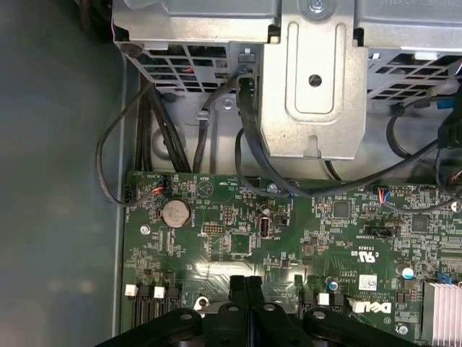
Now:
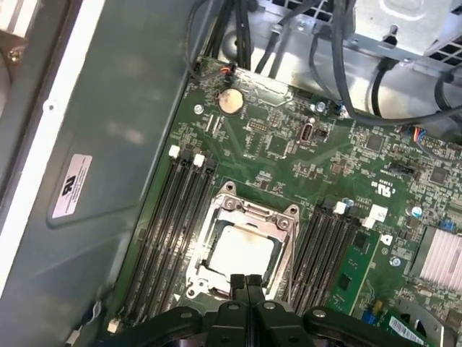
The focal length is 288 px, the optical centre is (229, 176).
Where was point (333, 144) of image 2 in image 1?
[297, 224]
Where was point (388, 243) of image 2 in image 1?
[388, 311]
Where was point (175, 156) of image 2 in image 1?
[132, 294]
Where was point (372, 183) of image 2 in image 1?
[352, 252]
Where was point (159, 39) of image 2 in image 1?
[60, 219]
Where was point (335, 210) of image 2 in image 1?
[319, 302]
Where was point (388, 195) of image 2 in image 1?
[373, 260]
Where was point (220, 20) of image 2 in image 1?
[141, 122]
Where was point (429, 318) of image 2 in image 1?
out of view
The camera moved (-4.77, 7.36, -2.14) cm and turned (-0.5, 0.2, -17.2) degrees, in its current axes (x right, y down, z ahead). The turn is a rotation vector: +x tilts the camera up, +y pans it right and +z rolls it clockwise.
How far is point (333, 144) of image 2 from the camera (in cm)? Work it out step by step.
Match in image 1: (297, 224)
Lens distortion: small
With the camera's turn undone = (297, 224) rotated by (0.5, -0.2, 17.2) degrees = (279, 239)
Disparity in y = 239 - 144 = 95 px
Pixels from centre = 239 - 176 = 63 px
Depth = (focal length × move down - pixels from centre × move ahead) / disparity = (288 × 7.36 - 63 × (-2.14)) / 95 = (2119.68 - (-134.82)) / 95 = 2254.5 / 95 = 23.7 cm
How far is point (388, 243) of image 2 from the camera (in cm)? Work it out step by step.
Match in image 1: (388, 311)
Lens distortion: small
With the camera's turn undone = (388, 311) rotated by (0.5, -0.2, 17.2) degrees = (340, 348)
Disparity in y = 348 - 243 = 105 px
Pixels from centre = 348 - 176 = 172 px
Depth = (focal length × move down - pixels from centre × move ahead) / disparity = (288 × 7.36 - 172 × (-2.14)) / 105 = (2119.68 - (-368.08)) / 105 = 2487.76 / 105 = 23.7 cm
